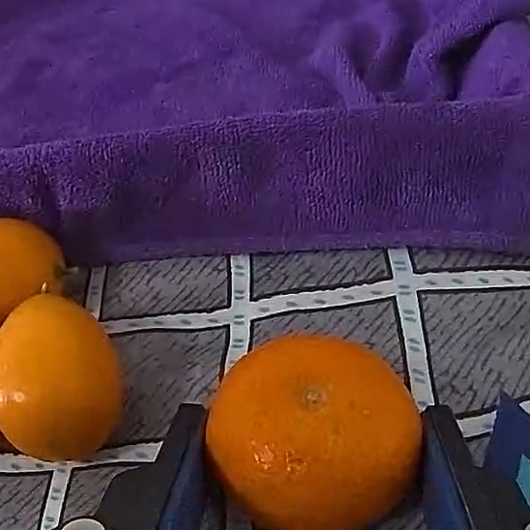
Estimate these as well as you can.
Roughly how far is the purple towel at (315, 76) from the biggest orange at (310, 426) in the actual scene, in inches? No need to be exact. -> About 6 inches.
Is the width of the biggest orange at (310, 426) above 0.7 inches? -> Yes.
Depth estimate for the biggest orange at (310, 426), please. I need it in inches. No need to be exact. -> About 4 inches.
What depth does the camera see the purple towel at (315, 76) at, in inches? No need to be exact. -> About 8 inches.
